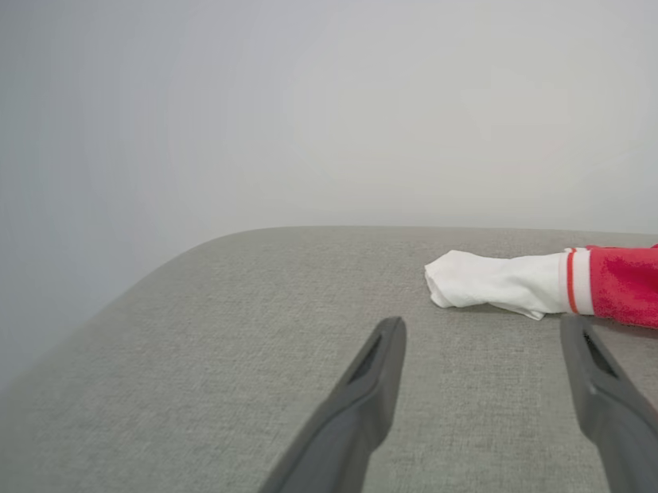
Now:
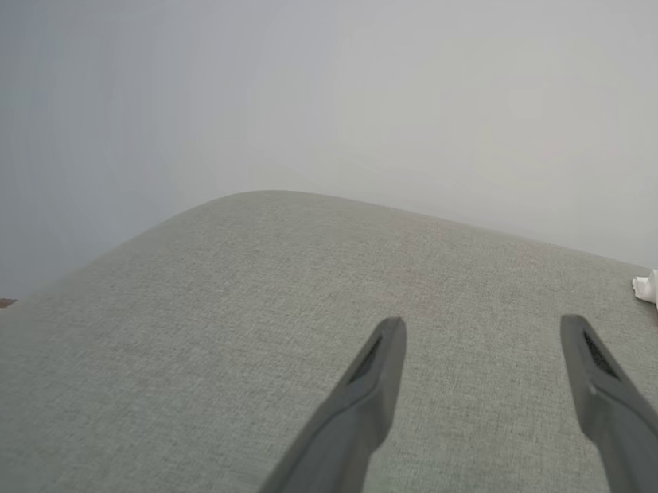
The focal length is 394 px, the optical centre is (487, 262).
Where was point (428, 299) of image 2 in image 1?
[384, 317]
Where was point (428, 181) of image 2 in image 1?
[394, 192]
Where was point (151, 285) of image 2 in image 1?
[108, 356]
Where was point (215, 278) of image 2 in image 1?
[169, 337]
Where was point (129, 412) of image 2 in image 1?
[80, 492]
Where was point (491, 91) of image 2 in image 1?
[432, 87]
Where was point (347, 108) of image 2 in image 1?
[296, 137]
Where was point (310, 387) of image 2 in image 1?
[257, 435]
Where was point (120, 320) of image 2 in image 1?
[77, 399]
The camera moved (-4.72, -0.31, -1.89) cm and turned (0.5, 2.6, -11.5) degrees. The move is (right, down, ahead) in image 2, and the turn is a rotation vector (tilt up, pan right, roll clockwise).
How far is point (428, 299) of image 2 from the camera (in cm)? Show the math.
Same point in image 1: (384, 317)
Lens distortion: small
Without the rotation = (384, 317) rotated by (-0.5, -2.6, 11.5) degrees = (355, 297)
Disparity in x = 355 - 428 = -73 px
Pixels from centre = 355 - 487 = -132 px
Depth = (focal length * move right - pixels from centre * move ahead) / disparity = (394 * (-4.72) - (-132) * (-1.89)) / (-73) = (-1859.68 - 249.48) / (-73) = -2109.16 / (-73) = 28.9 cm
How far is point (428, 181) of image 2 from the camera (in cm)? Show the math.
Same point in image 1: (394, 192)
Lens distortion: small
Without the rotation = (394, 192) rotated by (-0.5, -2.6, 11.5) degrees = (391, 176)
Disparity in x = 391 - 428 = -37 px
Pixels from centre = 391 - 487 = -96 px
Depth = (focal length * move right - pixels from centre * move ahead) / disparity = (394 * (-4.72) - (-96) * (-1.89)) / (-37) = (-1859.68 - 181.44) / (-37) = -2041.12 / (-37) = 55.2 cm
